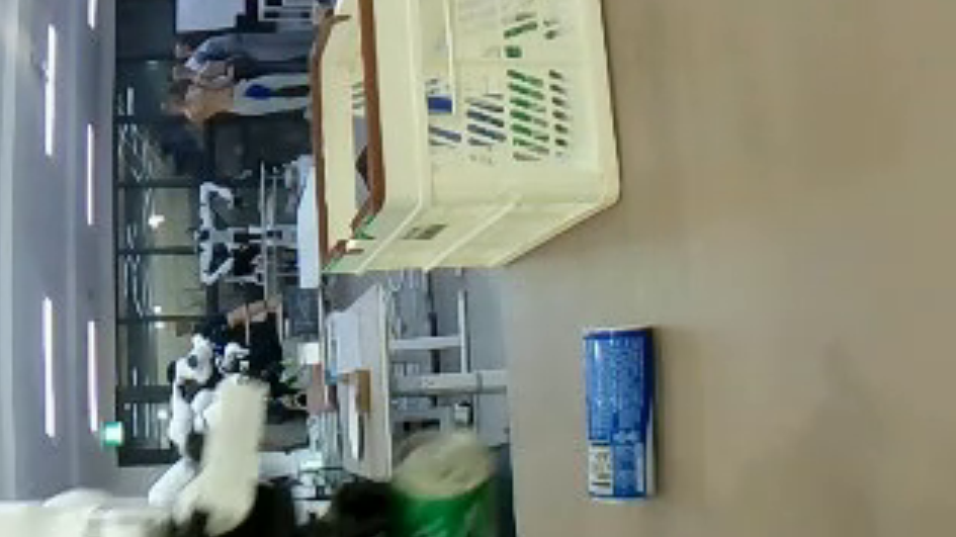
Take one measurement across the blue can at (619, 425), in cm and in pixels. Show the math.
Real size ≈ 13.4 cm
Edges: (619, 329), (619, 499)
Size in the image = 499 − 329 = 170 px
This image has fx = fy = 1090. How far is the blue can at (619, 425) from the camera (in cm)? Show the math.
Distance = focal length × real size ÷ size in the image = 1090 × 13.4 ÷ 170 = 85.9 cm
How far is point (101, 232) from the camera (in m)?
5.010
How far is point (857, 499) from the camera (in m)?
0.561
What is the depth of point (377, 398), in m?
3.119
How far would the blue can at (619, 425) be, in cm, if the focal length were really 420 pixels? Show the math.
Distance = focal length × real size ÷ size in the image = 420 × 13.4 ÷ 170 = 33.1 cm
